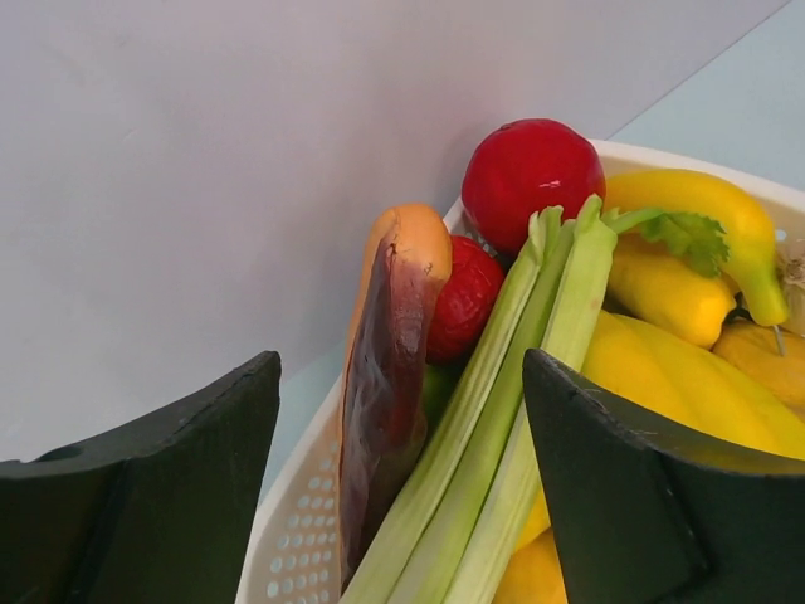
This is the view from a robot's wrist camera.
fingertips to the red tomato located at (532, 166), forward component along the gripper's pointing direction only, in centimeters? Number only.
12.2
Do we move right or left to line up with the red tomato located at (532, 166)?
right
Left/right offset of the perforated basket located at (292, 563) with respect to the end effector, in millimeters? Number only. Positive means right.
-64
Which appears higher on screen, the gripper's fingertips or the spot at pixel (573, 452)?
the gripper's fingertips
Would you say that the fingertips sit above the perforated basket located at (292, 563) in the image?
yes
